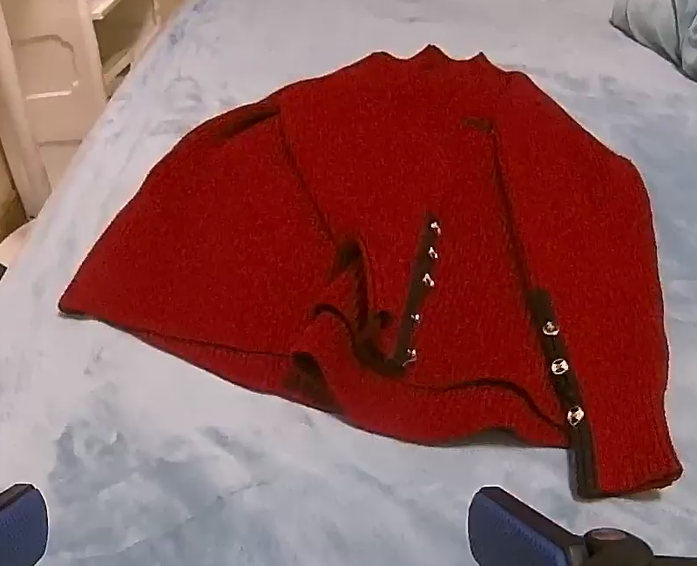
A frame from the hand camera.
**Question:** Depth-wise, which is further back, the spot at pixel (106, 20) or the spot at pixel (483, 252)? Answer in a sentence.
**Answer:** My answer is the spot at pixel (106, 20).

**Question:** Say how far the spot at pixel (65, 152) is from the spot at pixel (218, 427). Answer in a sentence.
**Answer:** My estimate is 1099 mm.

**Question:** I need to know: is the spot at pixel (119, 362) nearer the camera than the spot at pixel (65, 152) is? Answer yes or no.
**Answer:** Yes.

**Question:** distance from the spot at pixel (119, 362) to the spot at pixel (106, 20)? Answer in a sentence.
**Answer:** It's about 1012 mm.

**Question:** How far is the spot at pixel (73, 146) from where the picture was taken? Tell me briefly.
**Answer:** About 1286 mm.

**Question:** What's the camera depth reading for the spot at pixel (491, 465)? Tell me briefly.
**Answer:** 399 mm or so.

